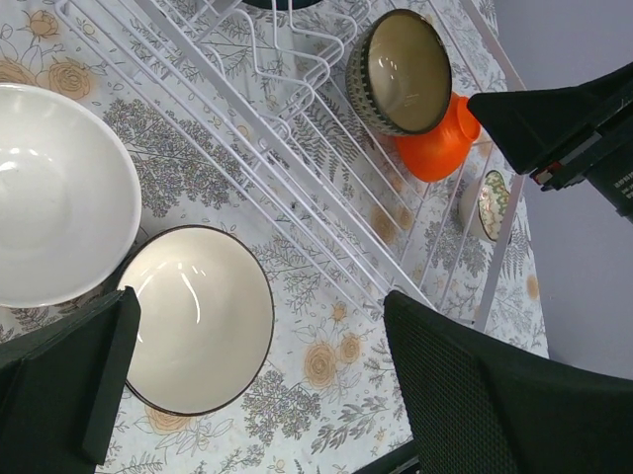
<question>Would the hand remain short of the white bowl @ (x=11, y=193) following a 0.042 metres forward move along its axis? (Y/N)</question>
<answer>Y</answer>
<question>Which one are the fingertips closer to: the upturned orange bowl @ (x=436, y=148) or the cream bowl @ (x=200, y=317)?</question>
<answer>the cream bowl</answer>
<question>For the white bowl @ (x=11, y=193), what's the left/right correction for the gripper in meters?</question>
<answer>left: 0.150 metres</answer>
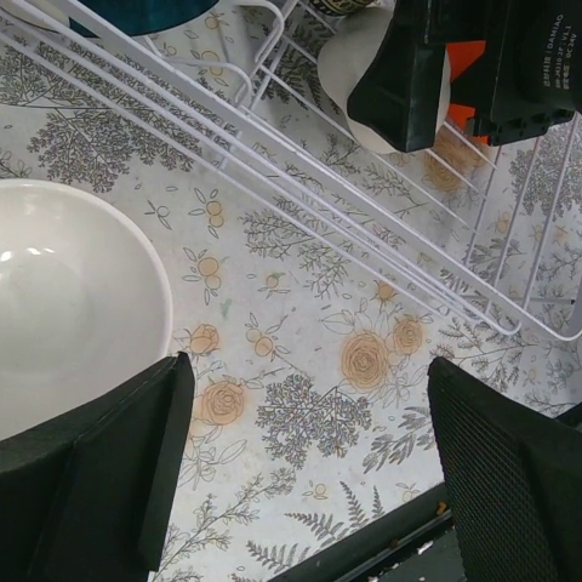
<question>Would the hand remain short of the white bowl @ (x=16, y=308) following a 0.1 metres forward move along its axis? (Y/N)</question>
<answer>N</answer>
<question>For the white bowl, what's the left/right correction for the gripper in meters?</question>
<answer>left: 0.150 metres</answer>
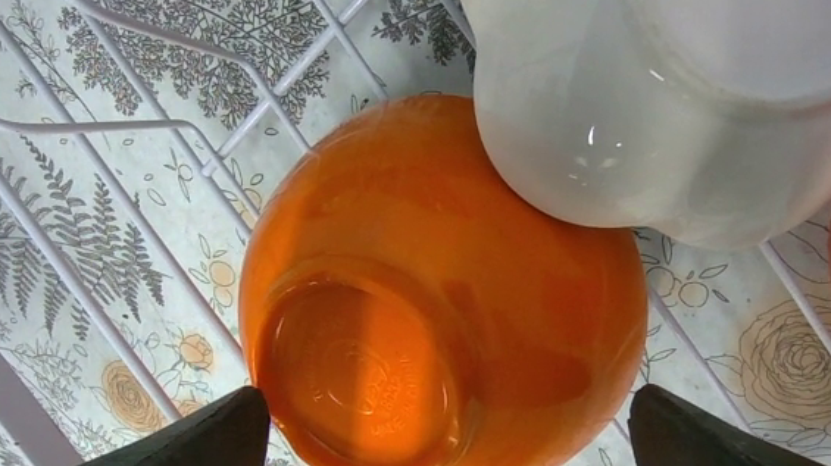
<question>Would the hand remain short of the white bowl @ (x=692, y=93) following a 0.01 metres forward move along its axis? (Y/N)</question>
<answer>Y</answer>
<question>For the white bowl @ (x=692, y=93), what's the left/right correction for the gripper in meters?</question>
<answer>right: 0.043 metres</answer>
